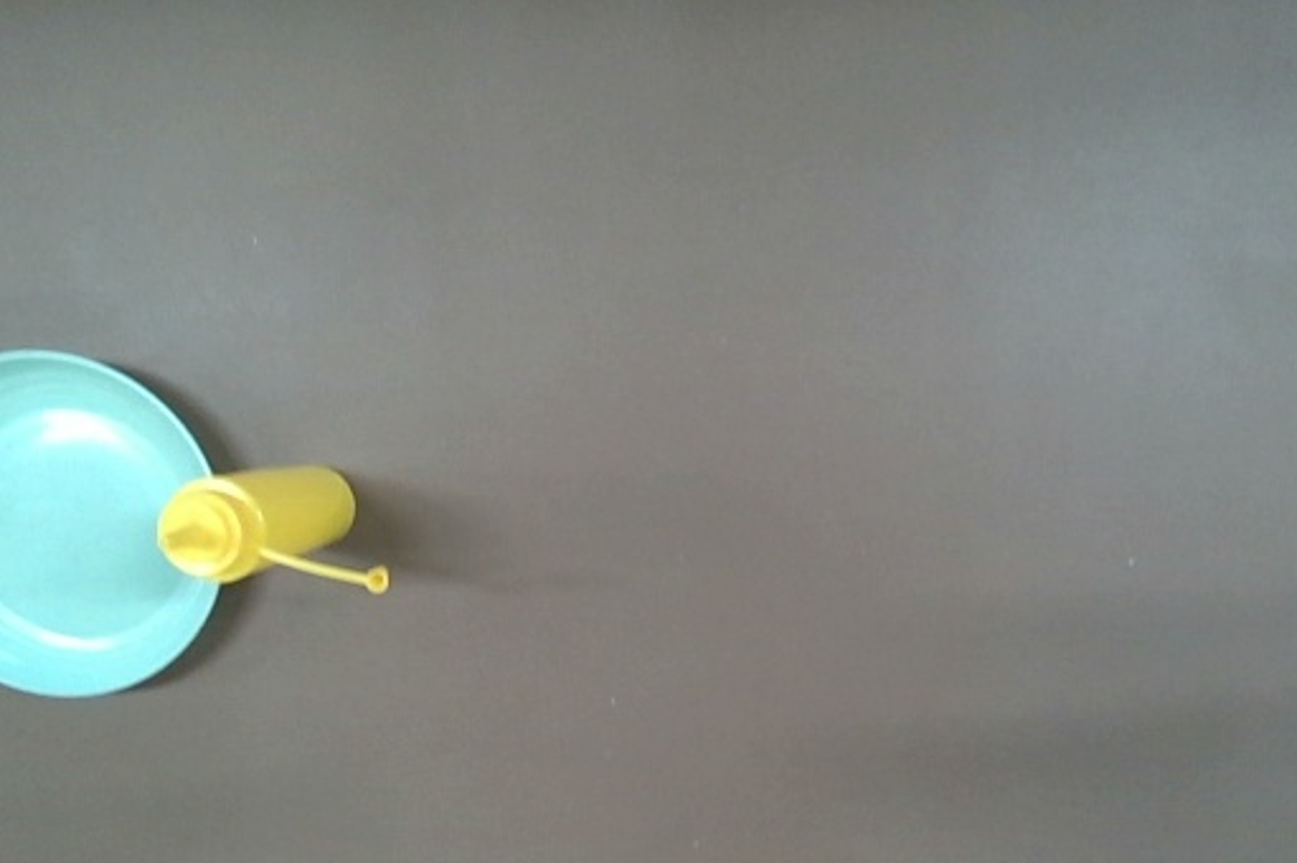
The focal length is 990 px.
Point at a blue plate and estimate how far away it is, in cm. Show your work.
Pixel: (29, 475)
Edge pixels: (48, 354), (48, 694)
Apparent size = 694 − 354 = 340 px
Real size ≈ 19.7 cm
Distance = focal length × real size / apparent size = 990 × 19.7 / 340 = 57.4 cm
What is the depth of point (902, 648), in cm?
59.6
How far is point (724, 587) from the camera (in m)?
0.590
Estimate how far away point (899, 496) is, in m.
0.581
